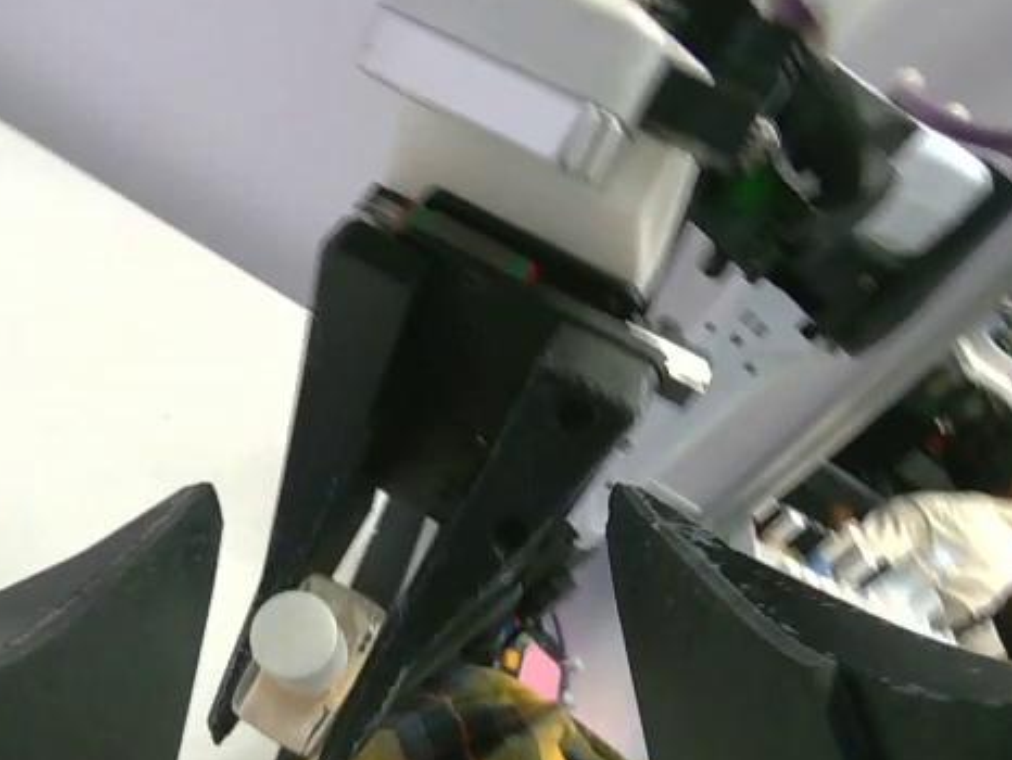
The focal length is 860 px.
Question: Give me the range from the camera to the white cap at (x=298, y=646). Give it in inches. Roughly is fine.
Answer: 7 inches.

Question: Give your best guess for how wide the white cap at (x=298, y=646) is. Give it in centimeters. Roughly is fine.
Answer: 2 centimeters.

